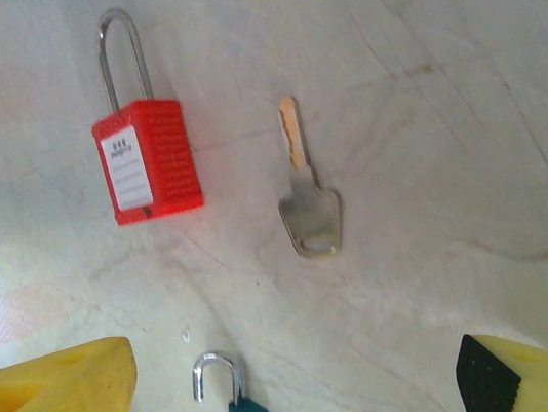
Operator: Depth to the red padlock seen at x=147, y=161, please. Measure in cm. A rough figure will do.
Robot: Roughly 15 centimetres from the viewpoint.
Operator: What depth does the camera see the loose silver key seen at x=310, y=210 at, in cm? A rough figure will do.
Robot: The depth is 13 centimetres.
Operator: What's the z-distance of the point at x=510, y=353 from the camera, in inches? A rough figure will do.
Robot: 3 inches.
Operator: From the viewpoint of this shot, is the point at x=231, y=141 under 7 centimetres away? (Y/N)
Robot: N.
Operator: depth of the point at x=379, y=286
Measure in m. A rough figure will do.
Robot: The depth is 0.12 metres.
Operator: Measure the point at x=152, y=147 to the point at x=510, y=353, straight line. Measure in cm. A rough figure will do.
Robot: They're about 13 centimetres apart.
